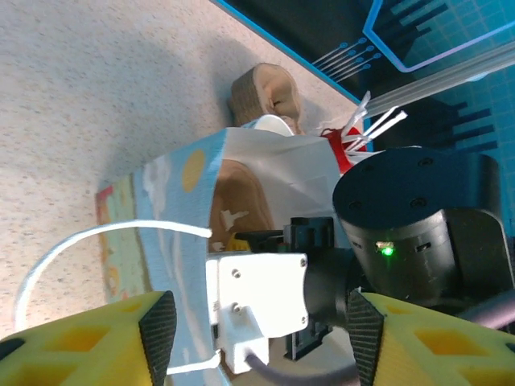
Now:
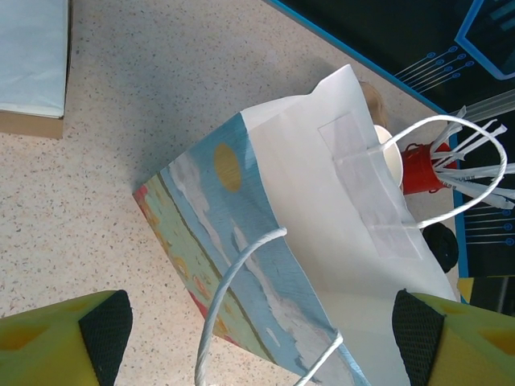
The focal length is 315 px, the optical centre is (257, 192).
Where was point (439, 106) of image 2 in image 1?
[354, 96]
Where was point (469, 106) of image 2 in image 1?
[379, 96]
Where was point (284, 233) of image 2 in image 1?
moved
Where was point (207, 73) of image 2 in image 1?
[107, 47]
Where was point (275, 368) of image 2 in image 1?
hidden
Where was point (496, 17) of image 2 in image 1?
[395, 13]
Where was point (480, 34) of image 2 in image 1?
[384, 28]
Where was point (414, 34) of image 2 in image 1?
[327, 24]
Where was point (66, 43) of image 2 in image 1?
out of view
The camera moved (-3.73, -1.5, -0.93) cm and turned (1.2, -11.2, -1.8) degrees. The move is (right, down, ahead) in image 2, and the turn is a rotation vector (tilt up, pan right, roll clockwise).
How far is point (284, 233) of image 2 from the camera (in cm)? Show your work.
In image 1: it moved, so can't triangulate
Depth ~ 15.6 cm
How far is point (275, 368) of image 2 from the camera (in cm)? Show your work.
In image 1: hidden, so can't triangulate
Depth ~ 44.7 cm
